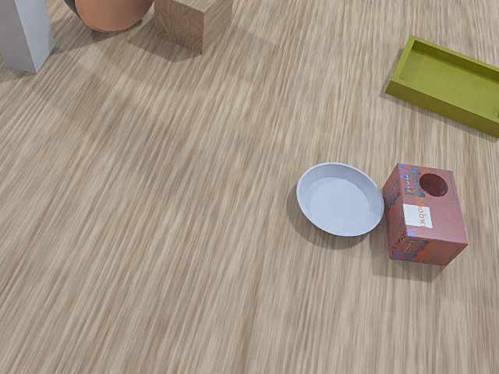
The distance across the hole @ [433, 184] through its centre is 0.8 inches.
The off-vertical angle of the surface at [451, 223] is 90 degrees.
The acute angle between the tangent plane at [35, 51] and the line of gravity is 0 degrees.
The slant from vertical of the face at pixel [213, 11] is 0 degrees.
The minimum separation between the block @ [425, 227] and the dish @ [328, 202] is 0.2 inches.
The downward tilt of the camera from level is 54 degrees.
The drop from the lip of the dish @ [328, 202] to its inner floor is 0.4 inches.
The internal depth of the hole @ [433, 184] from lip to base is 0.5 inches.
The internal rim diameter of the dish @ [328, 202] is 2.5 inches.
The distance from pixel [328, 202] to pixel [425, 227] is 2.9 inches.
